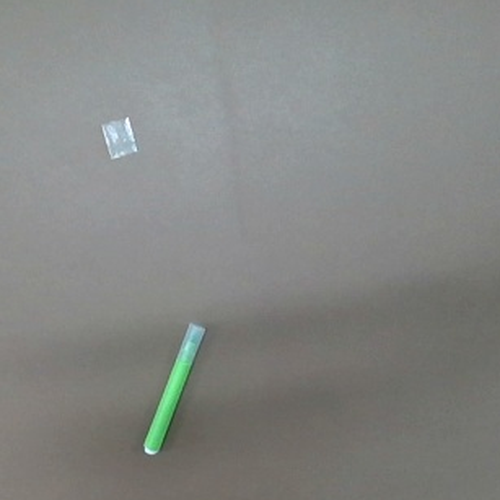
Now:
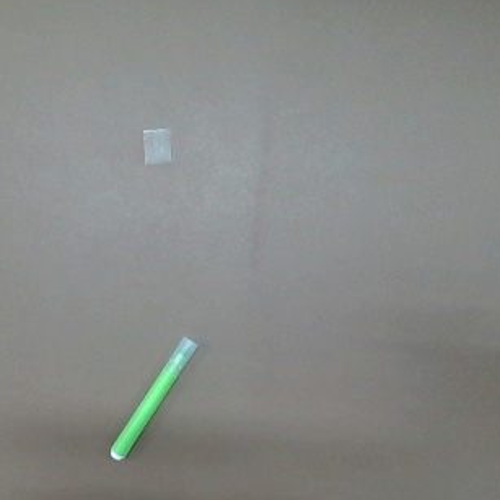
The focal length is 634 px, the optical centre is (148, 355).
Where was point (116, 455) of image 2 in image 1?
[150, 450]
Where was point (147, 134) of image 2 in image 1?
[106, 128]
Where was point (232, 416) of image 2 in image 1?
[254, 389]
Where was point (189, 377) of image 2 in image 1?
[204, 360]
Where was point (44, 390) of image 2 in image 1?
[67, 403]
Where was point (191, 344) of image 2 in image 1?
[198, 329]
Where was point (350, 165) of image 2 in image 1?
[322, 109]
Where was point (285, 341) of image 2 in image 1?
[292, 304]
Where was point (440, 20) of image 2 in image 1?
out of view
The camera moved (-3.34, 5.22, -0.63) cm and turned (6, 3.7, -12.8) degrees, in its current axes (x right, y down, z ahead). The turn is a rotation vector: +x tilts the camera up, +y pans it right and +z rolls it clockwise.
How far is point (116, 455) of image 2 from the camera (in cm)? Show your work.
In image 1: (150, 450)
Lens distortion: small
With the camera's turn undone = (150, 450) rotated by (-6, -3.7, 12.8) degrees = (80, 512)
Parallax in y = 512 − 455 = 57 px
Pixels from centre = 512 − 355 = 157 px
Depth = (focal length × move down − pixels from centre × move ahead) / parallax = (634 × 5.22 − 157 × (-0.63)) / 57 = (3309.48 − (-98.91)) / 57 = 3408.39 / 57 = 59.8 cm
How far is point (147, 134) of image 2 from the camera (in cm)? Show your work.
In image 1: (106, 128)
Lens distortion: small
With the camera's turn undone = (106, 128) rotated by (-6, -3.7, 12.8) degrees = (110, 191)
Parallax in y = 191 − 134 = 57 px
Pixels from centre = 191 − 355 = -164 px
Depth = (focal length × move down − pixels from centre × move ahead) / parallax = (634 × 5.22 − (-164) × (-0.63)) / 57 = (3309.48 − 103.32) / 57 = 3206.16 / 57 = 56.2 cm
